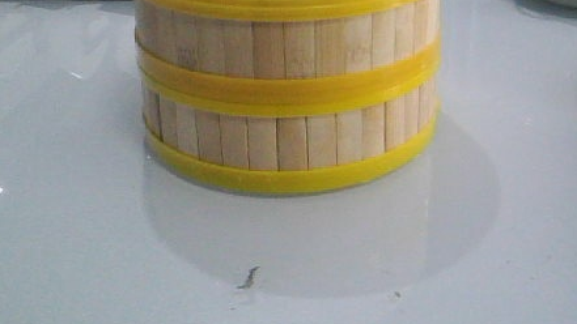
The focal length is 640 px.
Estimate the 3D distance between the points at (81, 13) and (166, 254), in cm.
46.7
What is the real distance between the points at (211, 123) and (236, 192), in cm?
4.8
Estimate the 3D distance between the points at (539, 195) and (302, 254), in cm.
15.7
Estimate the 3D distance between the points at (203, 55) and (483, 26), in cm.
39.1
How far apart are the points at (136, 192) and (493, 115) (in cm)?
27.0
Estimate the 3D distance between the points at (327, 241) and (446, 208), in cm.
7.8
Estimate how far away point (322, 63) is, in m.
0.374
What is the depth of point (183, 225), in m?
0.379
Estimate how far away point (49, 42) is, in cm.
65.8
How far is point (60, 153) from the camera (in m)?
0.456
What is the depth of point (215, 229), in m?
0.376
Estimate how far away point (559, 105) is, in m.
0.518
